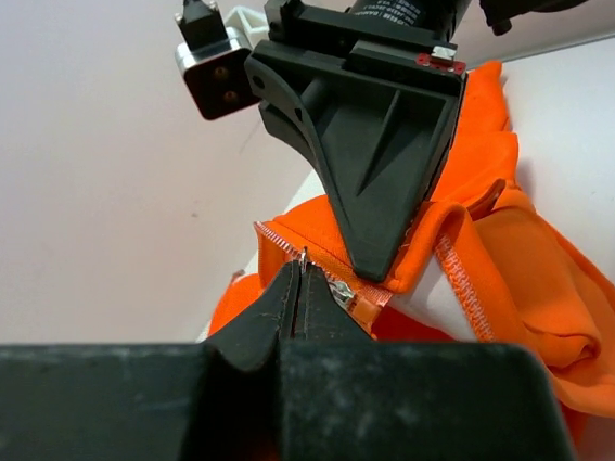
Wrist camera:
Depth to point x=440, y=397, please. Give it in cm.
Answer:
3.2 centimeters
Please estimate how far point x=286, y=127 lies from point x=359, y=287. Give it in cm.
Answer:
10.1 centimeters
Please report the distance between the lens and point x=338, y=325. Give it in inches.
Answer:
3.5 inches
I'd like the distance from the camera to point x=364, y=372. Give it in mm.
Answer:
33 millimeters
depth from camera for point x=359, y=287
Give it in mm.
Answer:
159 millimeters
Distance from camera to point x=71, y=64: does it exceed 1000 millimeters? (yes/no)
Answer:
No
